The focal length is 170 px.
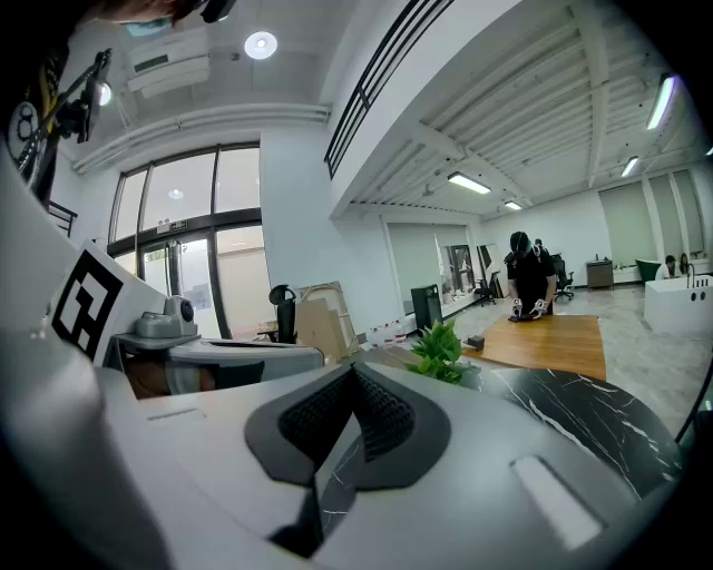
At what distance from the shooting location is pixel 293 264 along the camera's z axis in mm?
2583

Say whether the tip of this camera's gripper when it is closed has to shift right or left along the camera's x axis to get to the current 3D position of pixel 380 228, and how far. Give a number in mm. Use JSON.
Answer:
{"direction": "right", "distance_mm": 496}

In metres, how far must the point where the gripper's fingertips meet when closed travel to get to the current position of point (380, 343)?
3.042

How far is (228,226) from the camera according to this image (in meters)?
2.441

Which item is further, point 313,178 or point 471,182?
point 313,178

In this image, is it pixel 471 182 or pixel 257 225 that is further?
pixel 257 225

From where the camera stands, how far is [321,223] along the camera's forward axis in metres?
2.794

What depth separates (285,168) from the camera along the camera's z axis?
8.466 ft

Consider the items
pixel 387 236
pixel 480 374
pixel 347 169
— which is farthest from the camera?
pixel 387 236

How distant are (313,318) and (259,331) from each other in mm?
1013

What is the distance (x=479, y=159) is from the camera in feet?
5.993

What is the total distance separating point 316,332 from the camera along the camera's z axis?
8.098 ft

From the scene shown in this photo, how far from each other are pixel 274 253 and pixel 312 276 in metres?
0.713

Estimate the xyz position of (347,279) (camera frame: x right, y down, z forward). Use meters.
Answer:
(-0.163, -0.046, 2.899)

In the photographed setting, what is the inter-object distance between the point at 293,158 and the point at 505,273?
6.553 meters

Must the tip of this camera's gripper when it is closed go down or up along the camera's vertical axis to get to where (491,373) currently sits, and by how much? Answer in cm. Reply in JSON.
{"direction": "down", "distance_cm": 27.8}

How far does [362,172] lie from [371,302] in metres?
2.114

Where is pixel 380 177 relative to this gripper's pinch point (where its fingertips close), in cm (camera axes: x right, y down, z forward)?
(36.8, -163.5, 217.1)

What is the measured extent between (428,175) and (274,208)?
2.574 metres

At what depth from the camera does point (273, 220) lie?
249.7 centimetres

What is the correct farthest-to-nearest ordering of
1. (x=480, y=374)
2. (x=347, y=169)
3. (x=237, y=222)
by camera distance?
(x=237, y=222), (x=347, y=169), (x=480, y=374)

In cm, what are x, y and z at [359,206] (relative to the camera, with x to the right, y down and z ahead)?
(5.5, -147.4, 308.7)

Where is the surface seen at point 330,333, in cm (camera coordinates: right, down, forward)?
(-40.4, 78.8, 252.4)

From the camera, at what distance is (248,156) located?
2536mm

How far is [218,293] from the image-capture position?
2.331 metres

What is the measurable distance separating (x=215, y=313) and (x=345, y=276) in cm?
231.9
